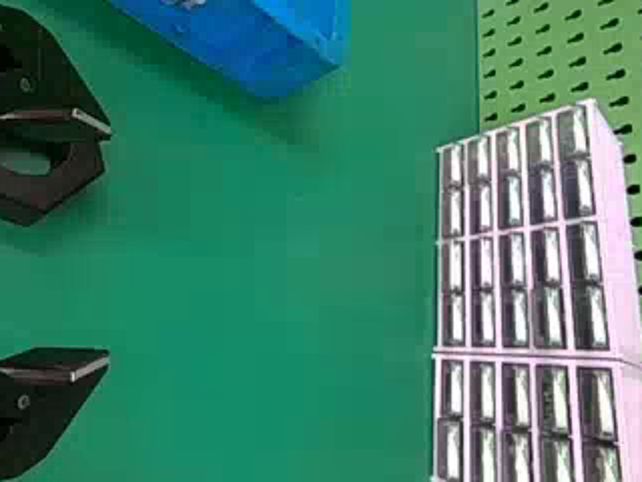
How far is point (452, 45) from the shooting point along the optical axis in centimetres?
83.2

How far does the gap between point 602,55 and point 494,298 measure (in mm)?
469

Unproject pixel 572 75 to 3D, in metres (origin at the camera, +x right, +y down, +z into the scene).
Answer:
(0.429, -0.283, 0.760)

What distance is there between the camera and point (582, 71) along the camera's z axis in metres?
0.751

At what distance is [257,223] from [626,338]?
0.450 m

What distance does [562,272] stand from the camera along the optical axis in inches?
21.30

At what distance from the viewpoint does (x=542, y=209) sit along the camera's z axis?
582 mm

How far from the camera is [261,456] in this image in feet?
1.300

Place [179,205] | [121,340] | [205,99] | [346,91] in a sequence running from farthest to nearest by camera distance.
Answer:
[346,91] > [205,99] > [179,205] > [121,340]

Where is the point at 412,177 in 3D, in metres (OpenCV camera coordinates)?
(0.136, -0.095, 0.659)

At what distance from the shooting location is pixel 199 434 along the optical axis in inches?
13.92

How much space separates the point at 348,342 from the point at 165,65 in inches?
13.70

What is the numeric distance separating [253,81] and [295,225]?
0.503 feet

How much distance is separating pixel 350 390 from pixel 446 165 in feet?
1.287

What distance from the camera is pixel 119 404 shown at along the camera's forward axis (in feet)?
1.015

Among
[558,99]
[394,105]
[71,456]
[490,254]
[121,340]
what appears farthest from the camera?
[558,99]

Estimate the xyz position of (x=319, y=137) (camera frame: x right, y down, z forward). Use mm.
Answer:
(-2, -123, 520)

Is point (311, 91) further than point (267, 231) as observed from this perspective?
Yes

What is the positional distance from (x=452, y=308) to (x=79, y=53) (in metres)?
0.536

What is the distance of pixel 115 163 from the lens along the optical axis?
33.4cm

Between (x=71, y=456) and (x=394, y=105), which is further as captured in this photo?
(x=394, y=105)

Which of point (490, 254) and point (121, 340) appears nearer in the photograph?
point (121, 340)

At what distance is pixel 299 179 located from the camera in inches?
19.09
